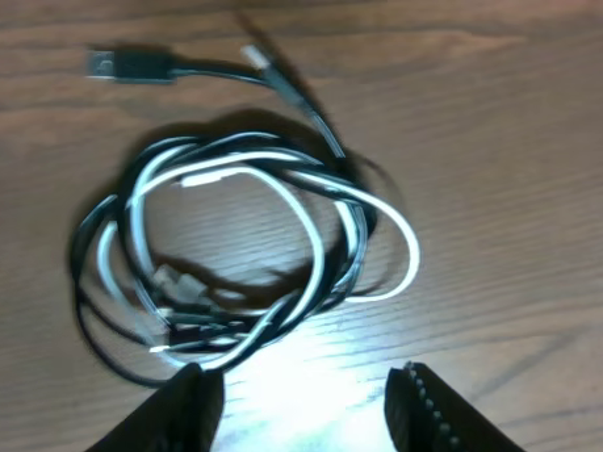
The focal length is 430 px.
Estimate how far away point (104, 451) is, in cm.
5.8
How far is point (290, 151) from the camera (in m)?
0.214
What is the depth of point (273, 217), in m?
0.231
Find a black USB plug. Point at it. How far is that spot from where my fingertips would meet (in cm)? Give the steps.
Where the fingertips would meet: pixel (302, 388), depth ≈ 9.5 cm
Black USB plug: pixel (124, 65), depth ≈ 20.2 cm
Ahead = object depth - fingertip depth = 20.2 - 9.5 = 10.7 cm
Right of the fingertips ≈ -8.6 cm
Down from the fingertips ≈ -11.5 cm
Total distance = √(ahead² + right² + down²) = √(10.7² + (-8.6)² + (-11.5)²) = 17.9 cm
